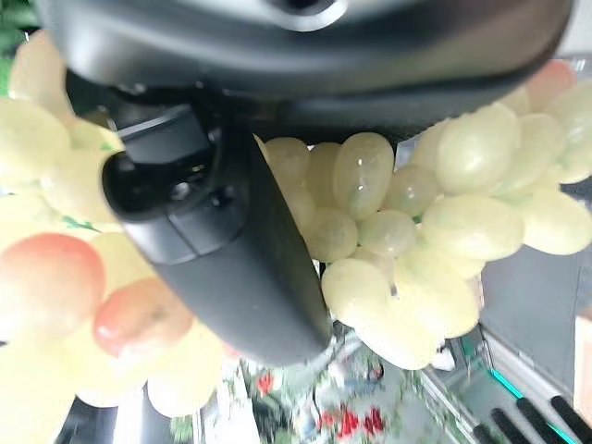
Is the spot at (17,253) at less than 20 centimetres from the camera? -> yes
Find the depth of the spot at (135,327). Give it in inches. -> It's 2.9 inches away.
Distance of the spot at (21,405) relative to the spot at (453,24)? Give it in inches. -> Just about 4.5 inches.
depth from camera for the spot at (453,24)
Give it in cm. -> The spot at (453,24) sits about 4.1 centimetres away.
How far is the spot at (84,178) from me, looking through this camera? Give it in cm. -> It's about 7.8 centimetres away.
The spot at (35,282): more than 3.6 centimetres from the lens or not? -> yes
